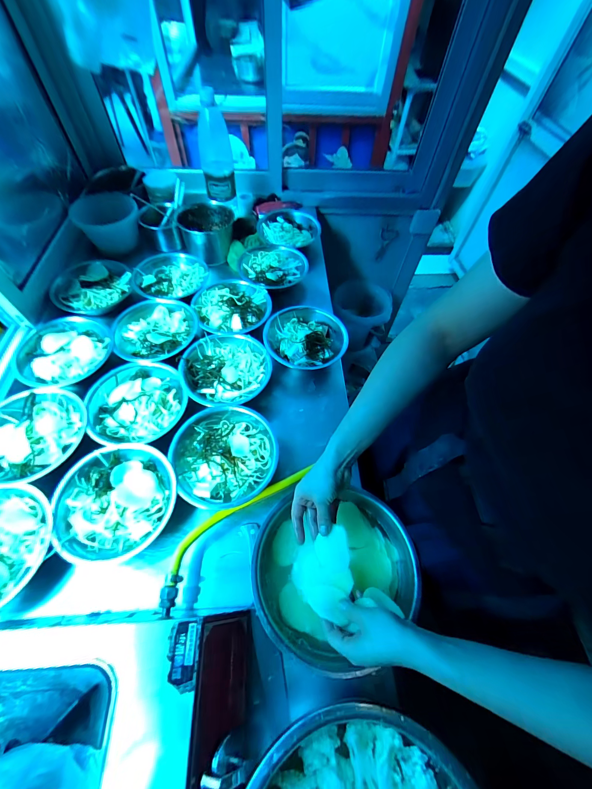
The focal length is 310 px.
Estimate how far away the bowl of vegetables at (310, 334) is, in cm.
71.2
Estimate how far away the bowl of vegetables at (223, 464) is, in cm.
56.5
